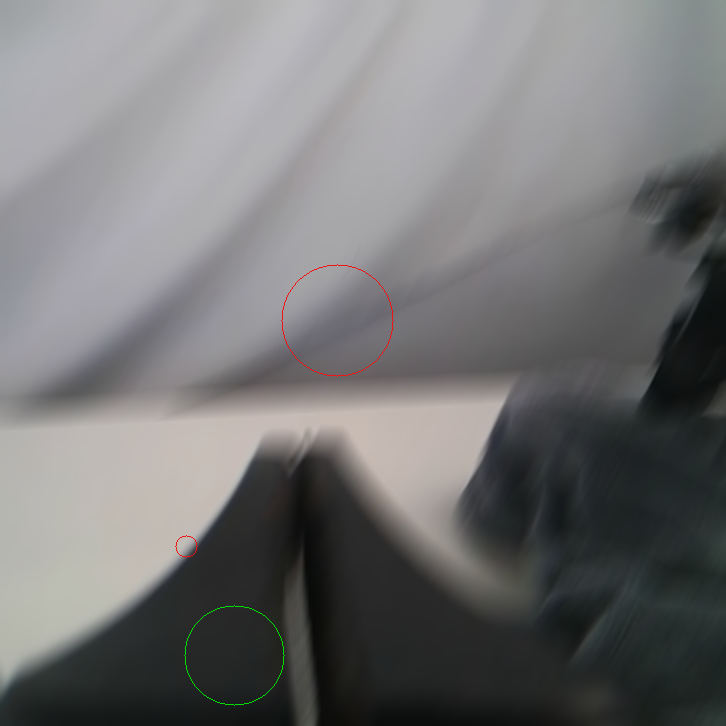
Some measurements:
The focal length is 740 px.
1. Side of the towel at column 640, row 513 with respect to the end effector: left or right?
right
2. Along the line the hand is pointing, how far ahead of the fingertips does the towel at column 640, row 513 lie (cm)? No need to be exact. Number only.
16
